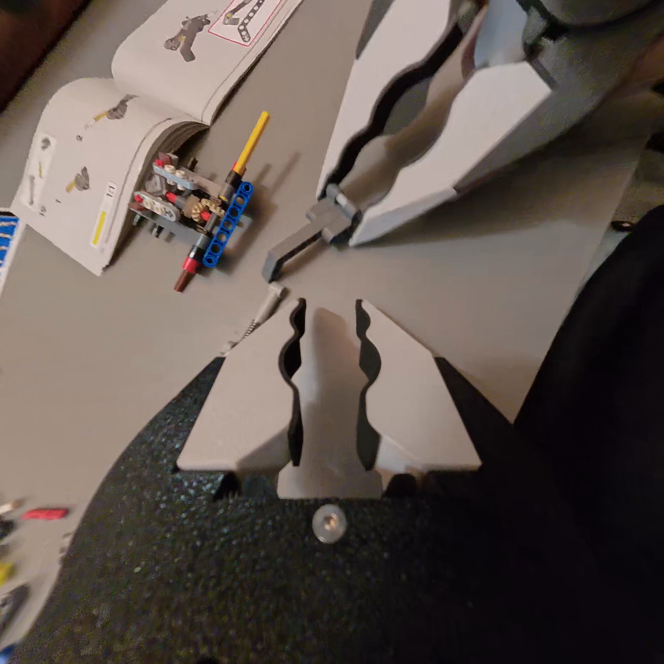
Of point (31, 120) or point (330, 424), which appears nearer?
point (330, 424)

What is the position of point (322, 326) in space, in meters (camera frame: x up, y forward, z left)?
(0.003, 0.167, 0.006)

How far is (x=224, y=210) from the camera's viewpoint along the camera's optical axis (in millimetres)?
178

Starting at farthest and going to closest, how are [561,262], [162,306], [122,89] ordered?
1. [122,89]
2. [162,306]
3. [561,262]

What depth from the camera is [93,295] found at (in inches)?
7.51

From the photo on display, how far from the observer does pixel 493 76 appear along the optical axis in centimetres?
10.3

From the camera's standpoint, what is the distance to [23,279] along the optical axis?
200 millimetres

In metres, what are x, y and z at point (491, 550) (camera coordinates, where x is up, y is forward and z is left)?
(-0.037, 0.047, -0.027)

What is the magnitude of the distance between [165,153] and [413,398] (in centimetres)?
20.3

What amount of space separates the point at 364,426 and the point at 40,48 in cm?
39.9

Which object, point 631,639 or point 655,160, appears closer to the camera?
point 631,639

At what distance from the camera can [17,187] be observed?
217 mm

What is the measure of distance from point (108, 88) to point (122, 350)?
196 mm

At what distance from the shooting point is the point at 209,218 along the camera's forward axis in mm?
177

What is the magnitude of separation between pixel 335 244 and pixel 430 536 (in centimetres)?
15.7

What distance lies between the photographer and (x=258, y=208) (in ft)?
0.614

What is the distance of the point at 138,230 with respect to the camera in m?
0.196

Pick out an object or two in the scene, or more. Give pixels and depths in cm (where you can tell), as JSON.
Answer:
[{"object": "part-built model", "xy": [201, 208], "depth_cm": 17.6}, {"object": "open instruction booklet", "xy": [108, 144], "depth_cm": 18.5}, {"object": "grey spring strut", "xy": [267, 307]}]
